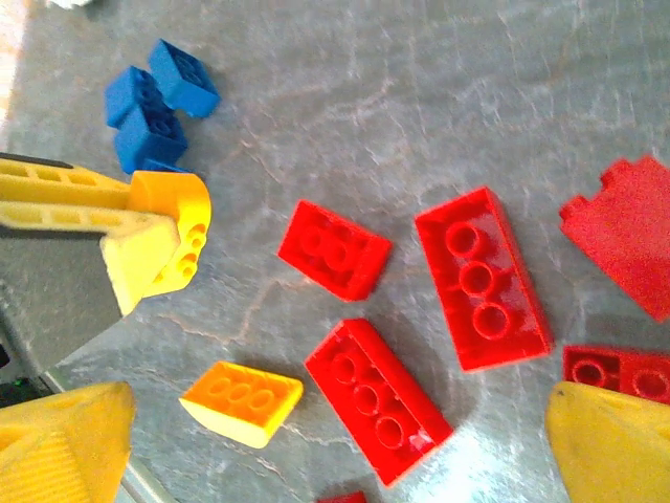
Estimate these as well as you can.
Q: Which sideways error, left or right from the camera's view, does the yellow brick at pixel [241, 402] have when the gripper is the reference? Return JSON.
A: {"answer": "left"}
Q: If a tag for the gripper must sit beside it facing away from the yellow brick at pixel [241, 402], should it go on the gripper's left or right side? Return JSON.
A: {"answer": "right"}
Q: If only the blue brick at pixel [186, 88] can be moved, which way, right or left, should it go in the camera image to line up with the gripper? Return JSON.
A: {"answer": "right"}
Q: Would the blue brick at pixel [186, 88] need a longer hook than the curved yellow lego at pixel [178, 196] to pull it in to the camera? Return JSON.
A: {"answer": "yes"}
